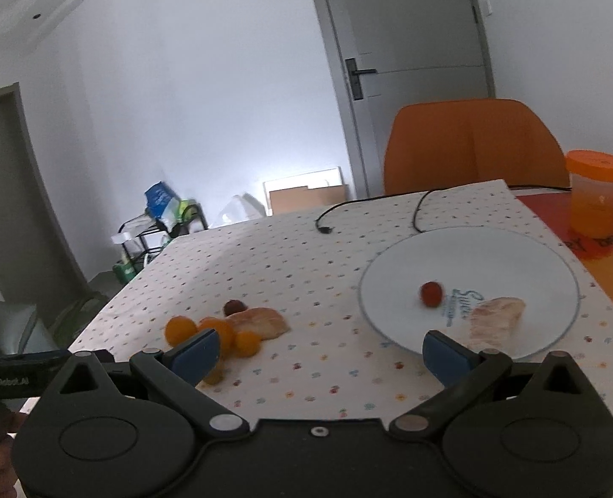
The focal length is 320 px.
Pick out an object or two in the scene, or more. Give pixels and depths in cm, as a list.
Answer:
- white plate (481, 247): 31.6 cm

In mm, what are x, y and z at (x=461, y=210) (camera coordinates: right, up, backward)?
(244, 63, -455)

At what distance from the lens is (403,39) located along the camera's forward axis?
1349mm

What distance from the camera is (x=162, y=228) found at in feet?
6.39

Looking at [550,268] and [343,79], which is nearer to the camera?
[550,268]

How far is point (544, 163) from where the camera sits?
57.7 cm

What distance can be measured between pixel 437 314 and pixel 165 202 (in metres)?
1.91

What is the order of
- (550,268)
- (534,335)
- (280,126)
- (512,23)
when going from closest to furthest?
1. (534,335)
2. (550,268)
3. (512,23)
4. (280,126)

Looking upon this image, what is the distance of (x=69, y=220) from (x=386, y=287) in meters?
3.00

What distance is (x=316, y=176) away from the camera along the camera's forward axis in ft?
5.90

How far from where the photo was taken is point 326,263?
416 mm

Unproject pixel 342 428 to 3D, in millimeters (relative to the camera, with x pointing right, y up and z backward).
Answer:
(7, -35, -55)

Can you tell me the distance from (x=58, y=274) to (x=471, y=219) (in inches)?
114.30

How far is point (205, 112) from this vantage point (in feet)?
5.67

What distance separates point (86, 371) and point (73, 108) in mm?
2716

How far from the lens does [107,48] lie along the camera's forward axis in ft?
5.09

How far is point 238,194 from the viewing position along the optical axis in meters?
1.95

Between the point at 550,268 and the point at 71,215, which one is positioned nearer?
the point at 550,268
